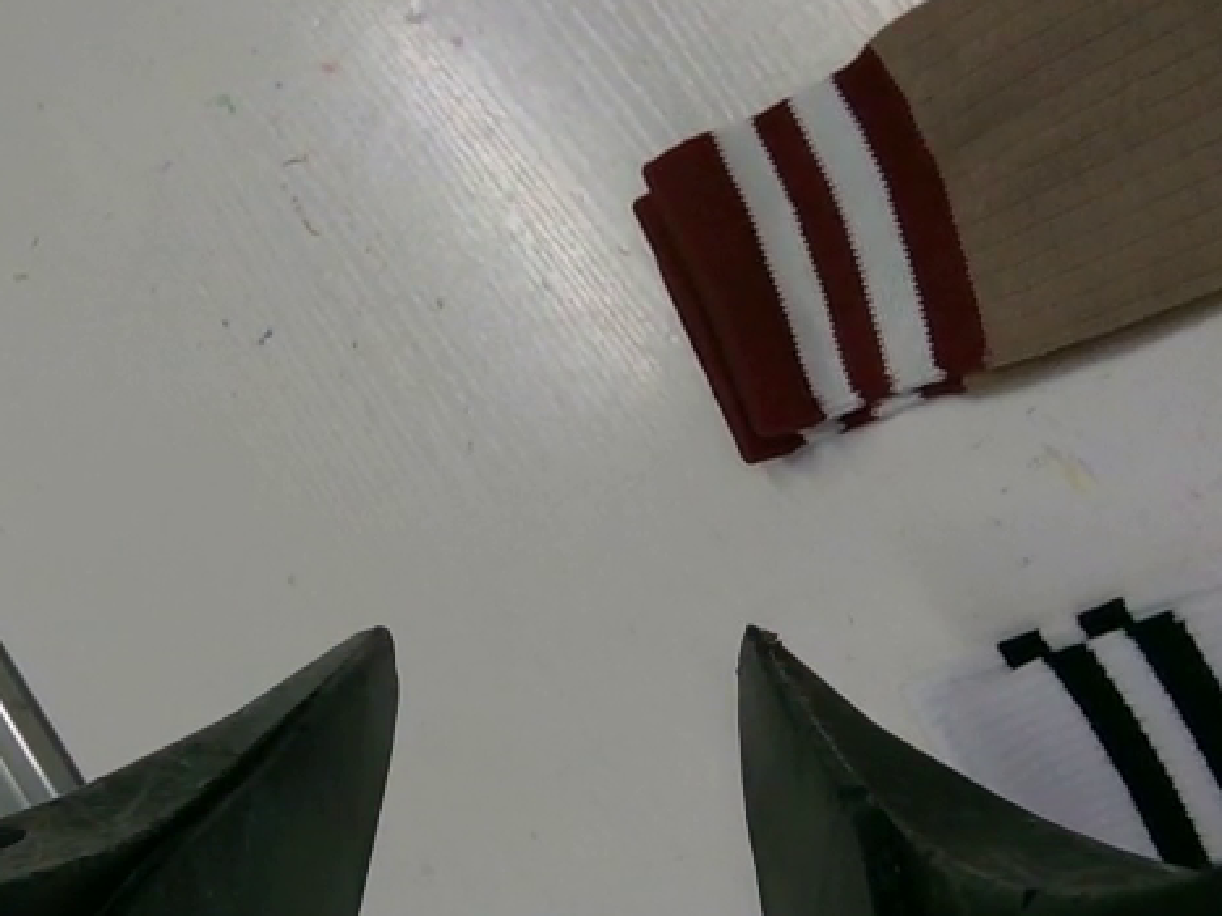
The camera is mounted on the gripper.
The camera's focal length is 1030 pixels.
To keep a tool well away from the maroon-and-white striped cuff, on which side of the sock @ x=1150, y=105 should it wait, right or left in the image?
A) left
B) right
B
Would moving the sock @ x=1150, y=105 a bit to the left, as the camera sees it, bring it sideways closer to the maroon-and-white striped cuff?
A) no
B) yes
B
